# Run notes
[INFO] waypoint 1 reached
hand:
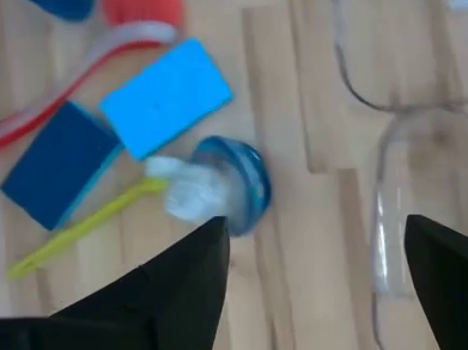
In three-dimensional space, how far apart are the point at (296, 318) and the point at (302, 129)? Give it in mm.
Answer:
171
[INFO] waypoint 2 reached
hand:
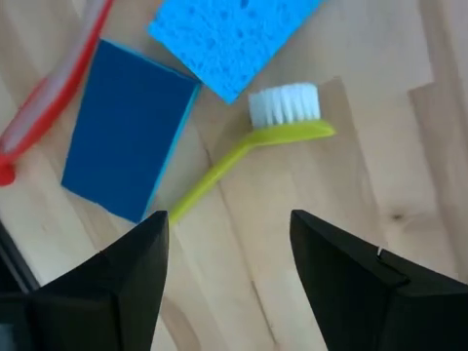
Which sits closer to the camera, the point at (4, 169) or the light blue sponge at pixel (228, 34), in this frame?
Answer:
light blue sponge at pixel (228, 34)
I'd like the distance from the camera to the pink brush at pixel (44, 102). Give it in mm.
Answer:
185
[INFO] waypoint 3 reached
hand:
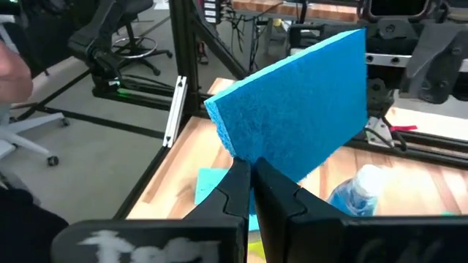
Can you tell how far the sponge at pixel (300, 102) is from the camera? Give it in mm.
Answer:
122
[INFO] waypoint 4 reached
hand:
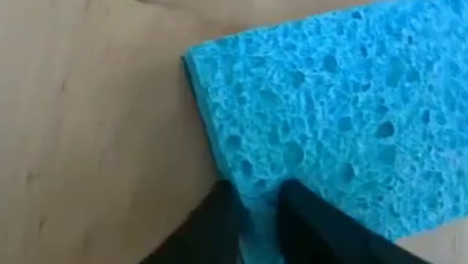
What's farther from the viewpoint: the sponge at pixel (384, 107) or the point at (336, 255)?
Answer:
sponge at pixel (384, 107)
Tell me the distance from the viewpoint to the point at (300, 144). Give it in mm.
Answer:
102
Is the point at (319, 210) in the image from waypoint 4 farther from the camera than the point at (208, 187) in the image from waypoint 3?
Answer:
No
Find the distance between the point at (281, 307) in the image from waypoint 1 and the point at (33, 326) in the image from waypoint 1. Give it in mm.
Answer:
336
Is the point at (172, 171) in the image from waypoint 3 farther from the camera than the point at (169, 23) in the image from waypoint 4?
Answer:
Yes
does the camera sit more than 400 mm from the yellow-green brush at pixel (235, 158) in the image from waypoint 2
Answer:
No
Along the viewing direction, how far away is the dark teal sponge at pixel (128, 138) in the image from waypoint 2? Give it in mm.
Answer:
196
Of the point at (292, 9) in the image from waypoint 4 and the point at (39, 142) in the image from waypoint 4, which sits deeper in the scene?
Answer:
point at (292, 9) in the image from waypoint 4
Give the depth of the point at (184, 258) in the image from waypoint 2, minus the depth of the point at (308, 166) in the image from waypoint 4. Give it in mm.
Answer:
133
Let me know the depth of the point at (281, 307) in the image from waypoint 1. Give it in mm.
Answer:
352
